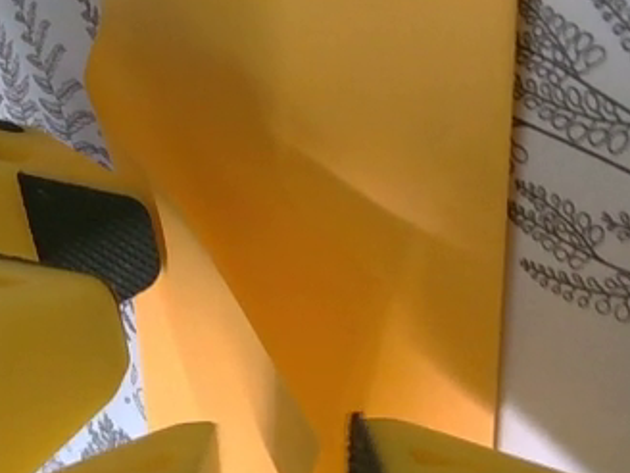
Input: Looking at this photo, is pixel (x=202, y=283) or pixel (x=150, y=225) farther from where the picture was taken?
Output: Probably pixel (x=202, y=283).
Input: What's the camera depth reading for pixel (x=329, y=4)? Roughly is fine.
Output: It's about 4 inches away.
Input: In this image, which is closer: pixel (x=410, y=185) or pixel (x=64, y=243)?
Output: Pixel (x=410, y=185) is in front.
